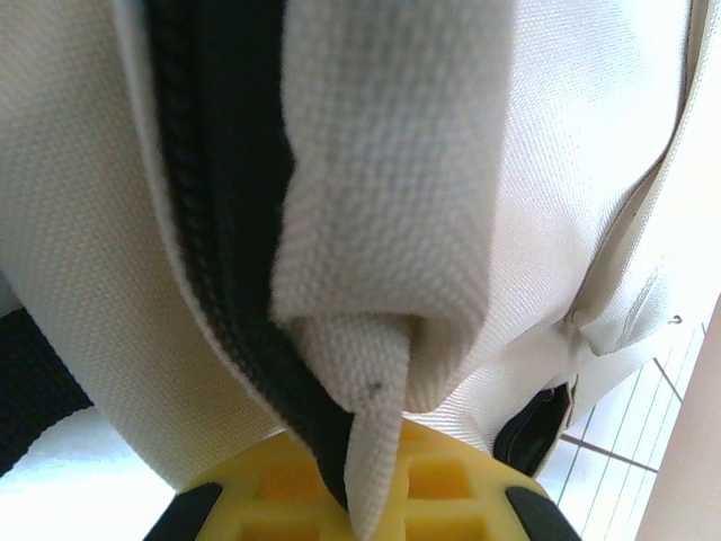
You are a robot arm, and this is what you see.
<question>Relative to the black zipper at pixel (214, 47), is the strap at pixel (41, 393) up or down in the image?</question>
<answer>down</answer>
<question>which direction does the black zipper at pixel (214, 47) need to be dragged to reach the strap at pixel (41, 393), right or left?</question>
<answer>left</answer>
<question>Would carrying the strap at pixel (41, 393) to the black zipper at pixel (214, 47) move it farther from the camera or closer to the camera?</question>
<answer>closer</answer>
